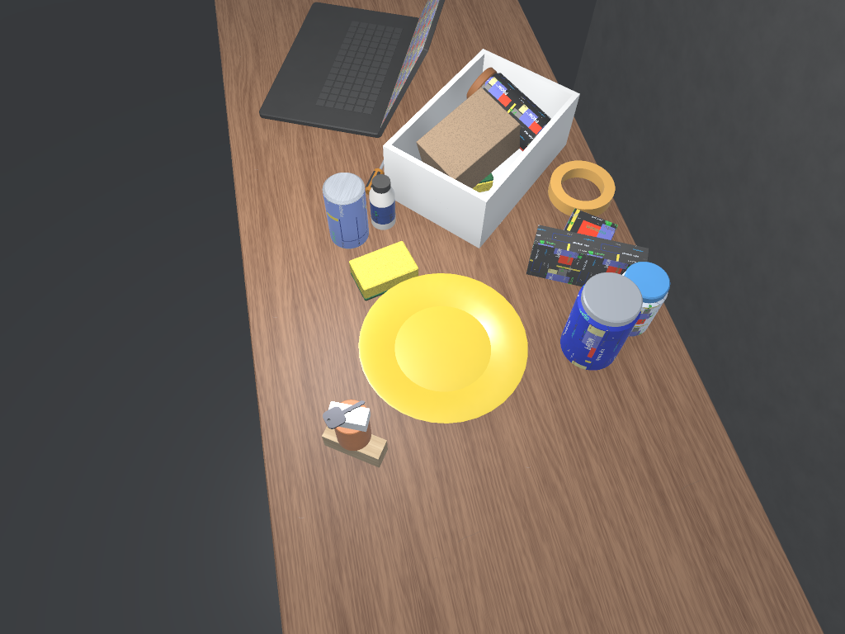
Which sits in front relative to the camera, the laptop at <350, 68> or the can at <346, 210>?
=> The can.
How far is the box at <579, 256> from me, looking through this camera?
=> ~1.01 meters.
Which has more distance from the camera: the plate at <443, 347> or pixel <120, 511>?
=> Pixel <120, 511>.
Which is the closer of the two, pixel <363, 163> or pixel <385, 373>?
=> Pixel <385, 373>.
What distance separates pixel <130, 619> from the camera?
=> ~1.46 meters.
